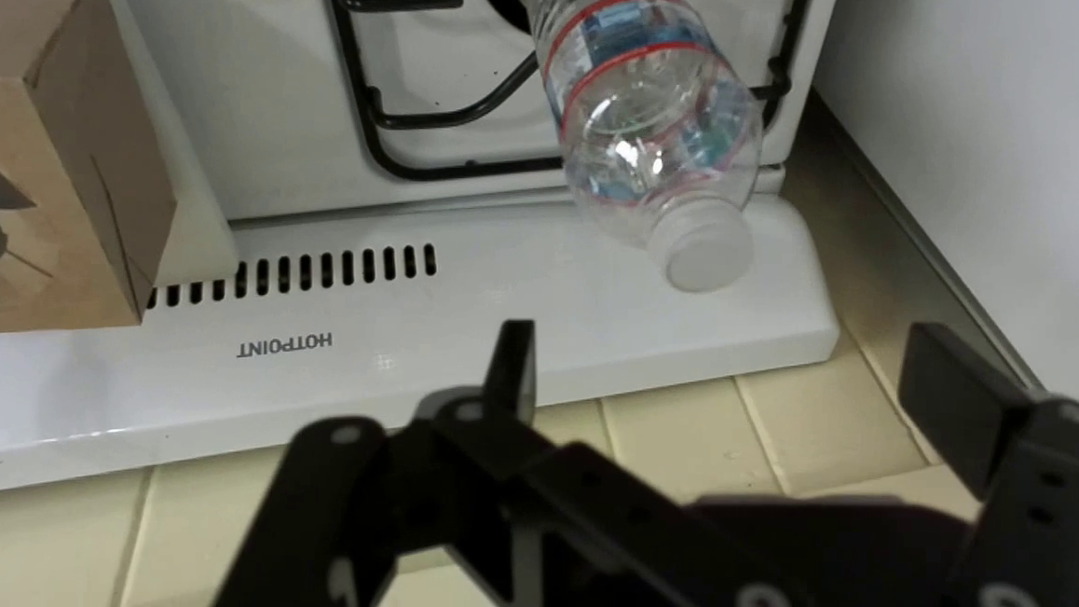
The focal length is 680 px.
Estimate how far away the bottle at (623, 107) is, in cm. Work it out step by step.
Real span ≈ 5.9 cm
Opposite edges: (558, 127), (734, 73)
Span in the image = √((734 − 558)² + (127 − 73)²) = 184 px
Depth = focal length × real span ÷ span in the image = 680 × 5.9 ÷ 184 = 21.8 cm
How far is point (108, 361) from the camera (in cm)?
33.9
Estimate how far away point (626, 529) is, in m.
0.082
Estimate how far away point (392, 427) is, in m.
0.365
